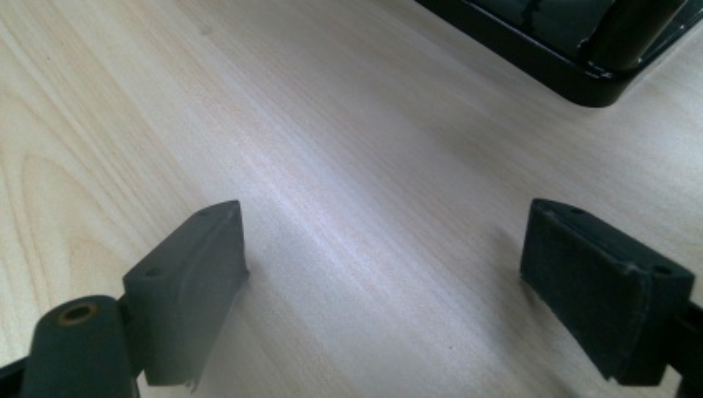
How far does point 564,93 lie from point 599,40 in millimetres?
20

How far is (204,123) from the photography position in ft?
0.428

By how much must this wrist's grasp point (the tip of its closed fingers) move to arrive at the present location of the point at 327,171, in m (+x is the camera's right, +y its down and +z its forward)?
(-0.017, -0.015, 0.007)

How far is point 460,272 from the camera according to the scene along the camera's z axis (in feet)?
0.335

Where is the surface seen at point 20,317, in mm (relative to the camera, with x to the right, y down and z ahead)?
(-90, 33, 98)

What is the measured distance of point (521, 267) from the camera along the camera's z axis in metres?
0.100

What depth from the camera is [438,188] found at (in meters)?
0.116

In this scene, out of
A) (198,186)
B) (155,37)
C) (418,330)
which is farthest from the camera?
(155,37)

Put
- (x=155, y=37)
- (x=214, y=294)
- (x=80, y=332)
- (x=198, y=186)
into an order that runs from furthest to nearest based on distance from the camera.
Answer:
(x=155, y=37), (x=198, y=186), (x=214, y=294), (x=80, y=332)

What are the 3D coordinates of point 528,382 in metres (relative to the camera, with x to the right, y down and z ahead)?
(0.044, 0.045, 0.088)

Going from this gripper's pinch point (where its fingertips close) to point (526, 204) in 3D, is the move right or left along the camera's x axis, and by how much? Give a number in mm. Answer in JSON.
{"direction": "right", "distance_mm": 46}

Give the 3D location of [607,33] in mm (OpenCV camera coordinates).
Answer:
(83, -53, 115)

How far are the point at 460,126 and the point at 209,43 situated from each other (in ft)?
0.357

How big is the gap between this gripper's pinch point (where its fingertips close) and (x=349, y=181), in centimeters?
1.6

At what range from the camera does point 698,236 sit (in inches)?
4.17

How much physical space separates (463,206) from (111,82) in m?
0.142

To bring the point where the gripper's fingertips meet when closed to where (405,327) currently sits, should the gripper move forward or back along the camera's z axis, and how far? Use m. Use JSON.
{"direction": "back", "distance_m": 0.017}

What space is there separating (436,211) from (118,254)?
3.80 inches

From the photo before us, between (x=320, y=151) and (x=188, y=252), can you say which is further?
(x=320, y=151)

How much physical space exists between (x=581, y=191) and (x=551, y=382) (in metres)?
0.059

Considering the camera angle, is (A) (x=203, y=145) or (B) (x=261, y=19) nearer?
(A) (x=203, y=145)

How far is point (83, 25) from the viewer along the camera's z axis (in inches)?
6.28

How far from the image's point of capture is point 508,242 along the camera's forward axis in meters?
0.106

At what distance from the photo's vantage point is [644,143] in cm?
12.3

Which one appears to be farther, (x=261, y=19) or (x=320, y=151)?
(x=261, y=19)

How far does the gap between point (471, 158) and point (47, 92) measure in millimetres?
163

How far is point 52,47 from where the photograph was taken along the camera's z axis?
15.2 centimetres
